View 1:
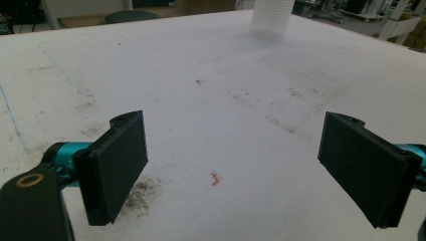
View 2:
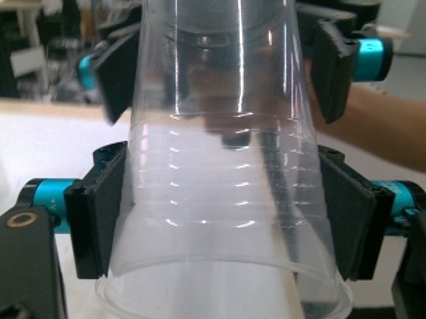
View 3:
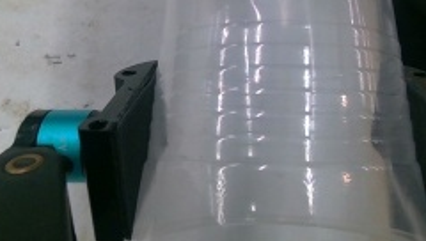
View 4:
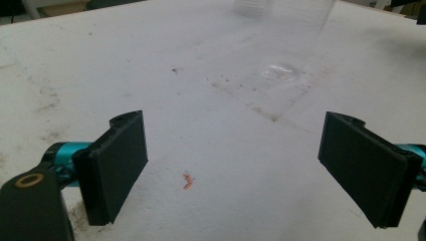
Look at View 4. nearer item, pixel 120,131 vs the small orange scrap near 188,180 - pixel 120,131
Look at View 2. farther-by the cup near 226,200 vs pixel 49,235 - 21 millimetres
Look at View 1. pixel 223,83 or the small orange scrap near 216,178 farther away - pixel 223,83
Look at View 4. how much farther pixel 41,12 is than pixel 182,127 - 1284 millimetres
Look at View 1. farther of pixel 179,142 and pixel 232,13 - pixel 232,13
